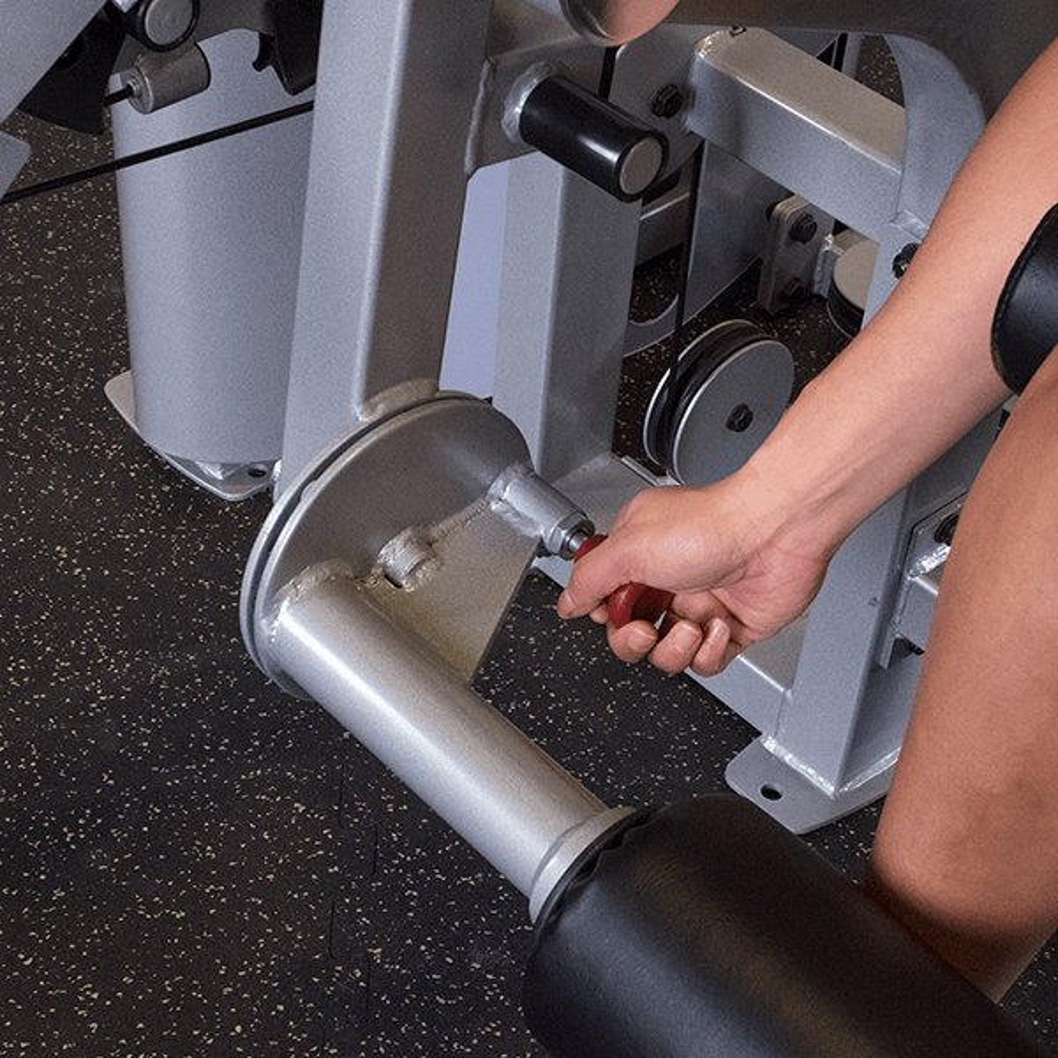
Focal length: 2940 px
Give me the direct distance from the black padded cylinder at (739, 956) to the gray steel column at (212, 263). 0.87m
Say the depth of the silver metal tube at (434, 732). 1.39m
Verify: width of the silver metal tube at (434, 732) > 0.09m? no
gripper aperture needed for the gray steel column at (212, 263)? 0.11m
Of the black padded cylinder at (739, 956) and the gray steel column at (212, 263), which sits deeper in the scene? the gray steel column
